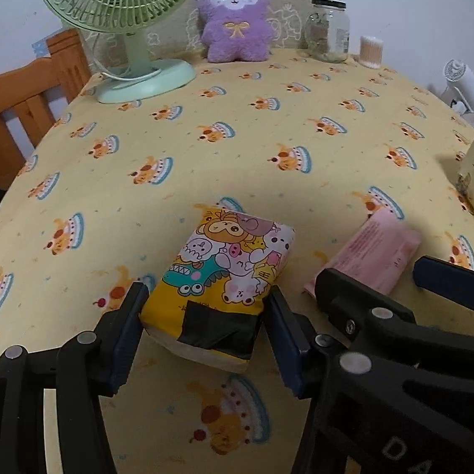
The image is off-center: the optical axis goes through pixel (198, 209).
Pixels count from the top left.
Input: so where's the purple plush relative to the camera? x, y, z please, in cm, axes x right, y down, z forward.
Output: [5.6, -39.7, 34.2]
